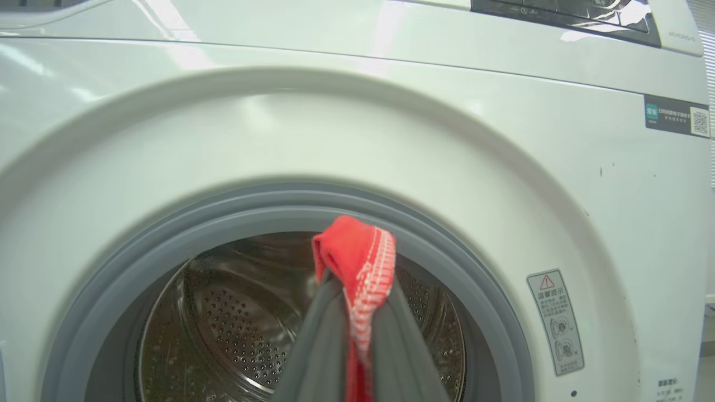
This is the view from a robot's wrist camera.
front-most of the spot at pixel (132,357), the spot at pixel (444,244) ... The spot at pixel (444,244)
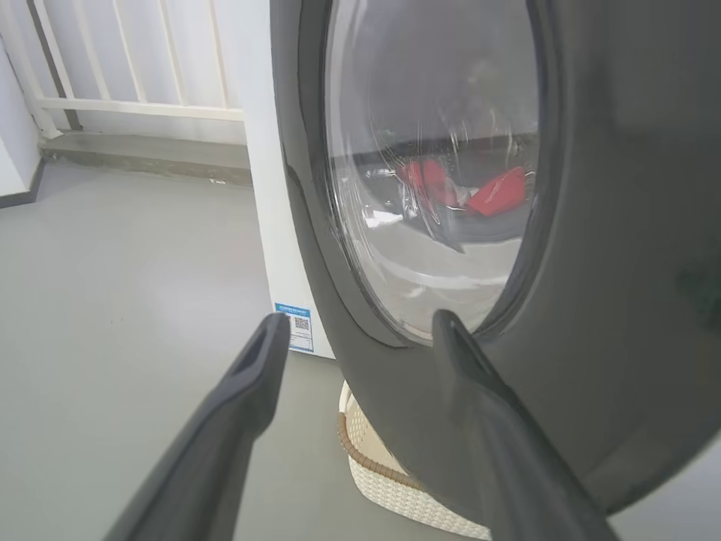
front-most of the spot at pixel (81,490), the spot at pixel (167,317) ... The spot at pixel (81,490)
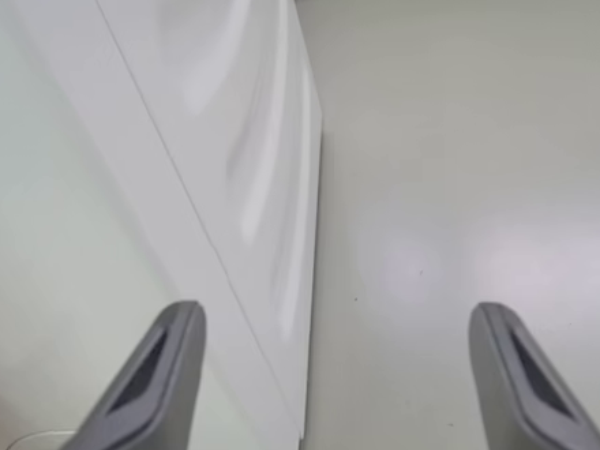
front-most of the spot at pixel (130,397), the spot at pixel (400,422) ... The spot at pixel (130,397)
